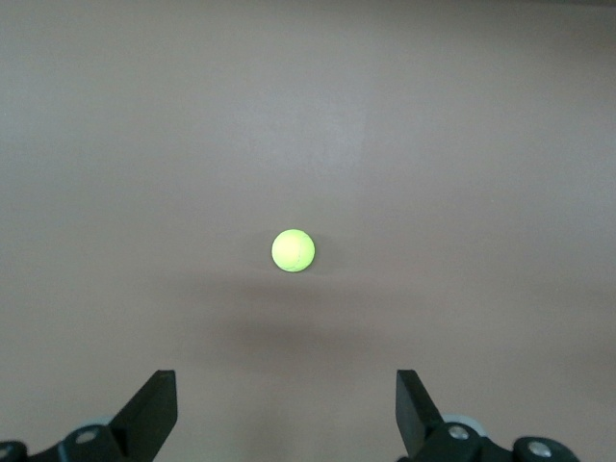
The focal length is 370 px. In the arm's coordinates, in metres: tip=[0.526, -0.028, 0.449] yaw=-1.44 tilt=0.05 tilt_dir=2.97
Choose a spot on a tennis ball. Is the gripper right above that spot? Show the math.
Tennis ball: at (294, 245)
Spot straight below the gripper: (308, 239)
Error right in the image ≈ -0.021 m
Error up in the image ≈ -0.007 m
Image right, in the arm's axes = (cos(yaw), sin(yaw)) = (cos(-1.44), sin(-1.44)) = (0.130, -0.991)
Image up, in the arm's axes = (-sin(yaw), cos(yaw)) = (0.991, 0.130)
Move = error right * image right + error up * image up = -0.021 * (0.130, -0.991) + (-0.007) * (0.991, 0.130) = (-0.010, 0.020) m
New position = tip + move = (0.526, -0.028) + (-0.010, 0.020) = (0.516, -0.008) m
Length of the move = sqrt((-0.010)^2 + 0.020^2) = 0.022 m
Lined up (within 0.02 m)? 0.022 >= 0.02, so no
